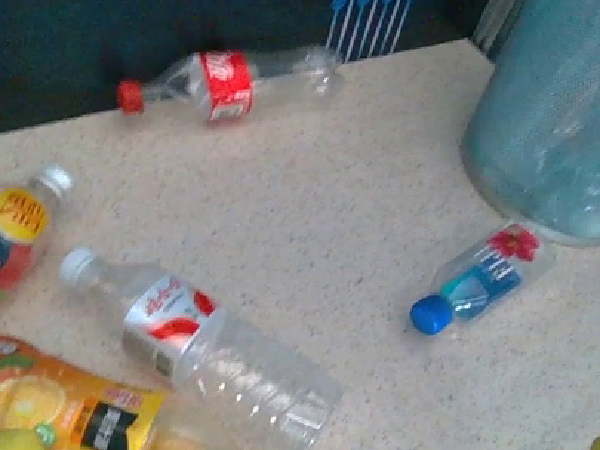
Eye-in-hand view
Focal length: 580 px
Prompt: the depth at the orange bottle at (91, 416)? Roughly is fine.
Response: 14 inches

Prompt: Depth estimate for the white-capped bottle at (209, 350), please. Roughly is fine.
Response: 15 inches

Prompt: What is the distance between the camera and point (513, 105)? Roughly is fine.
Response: 22 inches

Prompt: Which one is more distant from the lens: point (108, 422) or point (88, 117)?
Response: Point (88, 117)

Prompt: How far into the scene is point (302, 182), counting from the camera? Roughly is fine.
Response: 23 inches

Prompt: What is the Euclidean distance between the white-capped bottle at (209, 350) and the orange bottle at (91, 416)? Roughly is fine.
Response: 3 inches

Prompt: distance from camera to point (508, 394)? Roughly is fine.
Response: 19 inches

